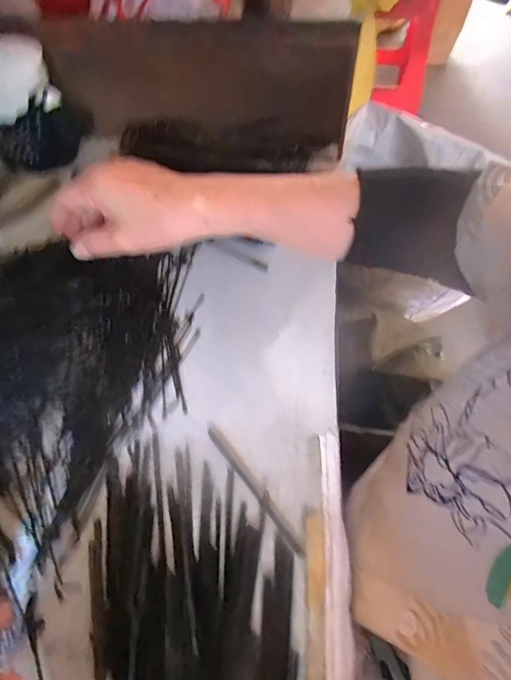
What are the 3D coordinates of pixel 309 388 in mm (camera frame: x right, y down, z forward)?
(42, 38, 292)

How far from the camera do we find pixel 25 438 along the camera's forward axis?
0.273 meters

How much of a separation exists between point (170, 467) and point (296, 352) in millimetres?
131

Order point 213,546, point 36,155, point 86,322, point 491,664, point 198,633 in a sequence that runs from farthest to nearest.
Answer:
point 36,155 → point 86,322 → point 213,546 → point 198,633 → point 491,664

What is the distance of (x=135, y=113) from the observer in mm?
451

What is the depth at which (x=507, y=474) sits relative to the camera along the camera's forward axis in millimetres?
189

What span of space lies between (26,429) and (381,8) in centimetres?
162.0

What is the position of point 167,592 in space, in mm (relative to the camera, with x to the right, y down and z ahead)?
(-52, 150, 222)

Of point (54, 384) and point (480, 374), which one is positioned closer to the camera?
point (480, 374)

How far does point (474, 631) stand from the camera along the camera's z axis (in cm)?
19.5

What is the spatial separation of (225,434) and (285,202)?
18.3cm

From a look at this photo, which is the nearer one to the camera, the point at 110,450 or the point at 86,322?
the point at 110,450

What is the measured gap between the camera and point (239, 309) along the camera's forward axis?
33.6 centimetres

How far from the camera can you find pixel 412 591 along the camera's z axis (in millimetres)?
229

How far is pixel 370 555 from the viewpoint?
25.7 cm

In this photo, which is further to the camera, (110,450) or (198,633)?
(110,450)

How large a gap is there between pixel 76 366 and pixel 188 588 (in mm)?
181

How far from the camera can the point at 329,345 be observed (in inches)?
12.21

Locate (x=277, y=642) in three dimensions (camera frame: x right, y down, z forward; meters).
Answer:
(0.012, 0.172, 0.212)

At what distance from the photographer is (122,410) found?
0.930ft

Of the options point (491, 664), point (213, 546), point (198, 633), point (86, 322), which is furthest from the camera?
point (86, 322)

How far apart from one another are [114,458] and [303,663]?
6.61 inches

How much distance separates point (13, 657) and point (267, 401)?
0.210m
